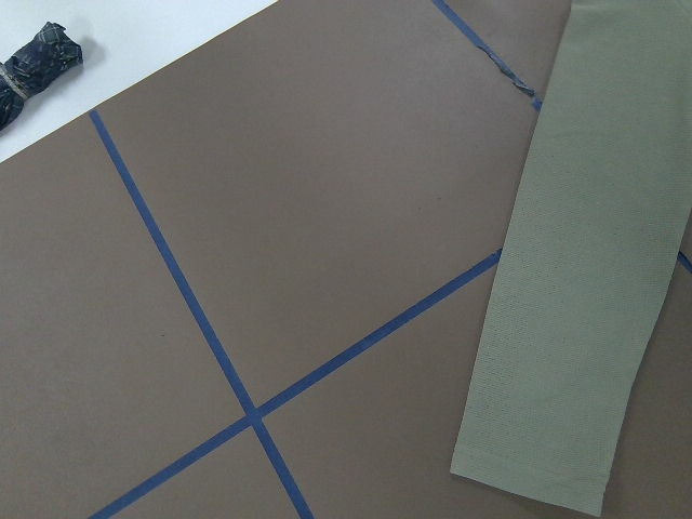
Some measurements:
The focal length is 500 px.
Prompt: What is the Euclidean distance between the spot at pixel [511, 351] and the spot at pixel [377, 390]? I need it in cm.
Response: 12.2

Prompt: Quick one: depth of the spot at pixel [133, 487]? I need it in cm.
Response: 43.9

Prompt: Estimate the distance between the camera and the spot at pixel [395, 350]. I need it in cm.
Response: 45.2

Prompt: From where this photo was taken, how far away is the spot at pixel [371, 496]? I need it in cm.
Response: 41.6

Prompt: For this photo, is the spot at pixel [511, 351] or the spot at pixel [427, 80] closer to the camera?
Response: spot at pixel [511, 351]

Prompt: I want to know how far the spot at pixel [524, 442] is from the spot at pixel [371, 496]. I need it in cm.
Response: 13.4

